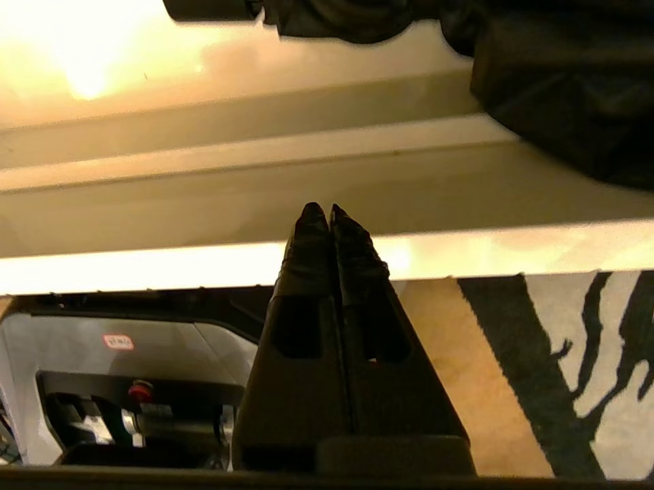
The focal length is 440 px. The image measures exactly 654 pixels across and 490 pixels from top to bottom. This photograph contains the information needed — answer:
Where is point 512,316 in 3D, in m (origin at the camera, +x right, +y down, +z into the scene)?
(0.277, 0.107, 0.684)

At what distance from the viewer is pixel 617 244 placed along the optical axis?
14.5 centimetres

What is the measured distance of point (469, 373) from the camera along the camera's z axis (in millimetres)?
762

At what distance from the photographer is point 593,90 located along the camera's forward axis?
0.152 metres

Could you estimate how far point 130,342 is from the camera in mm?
441

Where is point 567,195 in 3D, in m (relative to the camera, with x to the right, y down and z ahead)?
(0.081, -0.017, 0.155)

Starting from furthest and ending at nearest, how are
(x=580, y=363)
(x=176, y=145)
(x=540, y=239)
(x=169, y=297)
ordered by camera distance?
(x=580, y=363)
(x=169, y=297)
(x=176, y=145)
(x=540, y=239)

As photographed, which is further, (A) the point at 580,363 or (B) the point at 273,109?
(A) the point at 580,363

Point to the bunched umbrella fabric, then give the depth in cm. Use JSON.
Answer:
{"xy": [597, 102], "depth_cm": 15.3}

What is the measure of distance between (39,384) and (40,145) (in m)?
0.384

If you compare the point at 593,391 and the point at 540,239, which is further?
the point at 593,391

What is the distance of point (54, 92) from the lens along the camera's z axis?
245mm

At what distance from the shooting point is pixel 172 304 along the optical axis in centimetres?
43.3

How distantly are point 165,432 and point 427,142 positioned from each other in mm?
499

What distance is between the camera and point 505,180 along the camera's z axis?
0.165 meters

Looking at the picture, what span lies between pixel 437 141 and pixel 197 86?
0.135 m

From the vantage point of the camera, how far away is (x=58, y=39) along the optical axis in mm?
231

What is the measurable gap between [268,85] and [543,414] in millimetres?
796
